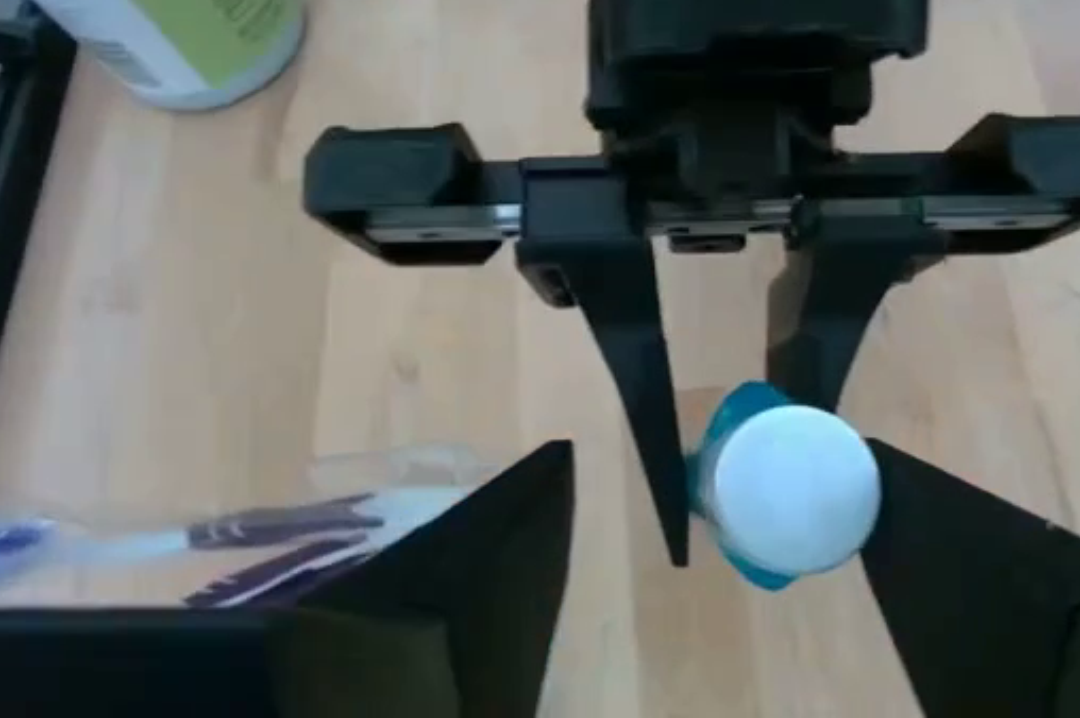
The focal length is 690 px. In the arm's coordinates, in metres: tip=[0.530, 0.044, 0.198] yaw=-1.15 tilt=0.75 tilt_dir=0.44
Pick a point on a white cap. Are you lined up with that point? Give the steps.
White cap: pixel (791, 485)
Going straight down, the gripper lands at: (706, 461)
Offset right in the picture: about 0.010 m
Offset up in the picture: about -0.008 m
Picture right, in the arm's axes = (cos(yaw), sin(yaw)) = (cos(-1.15), sin(-1.15)) = (0.408, -0.913)
Picture up, in the arm's axes = (-sin(yaw), cos(yaw)) = (0.913, 0.408)
Move = offset right * picture right + offset up * picture up = 0.010 * (0.408, -0.913) + (-0.008) * (0.913, 0.408) = (-0.003, -0.012) m
New position = tip + move = (0.530, 0.044) + (-0.003, -0.012) = (0.527, 0.032) m
Distance to move = sqrt((-0.003)^2 + (-0.012)^2) = 0.012 m
Lined up (within 0.02 m)? 0.012 < 0.02, so yes
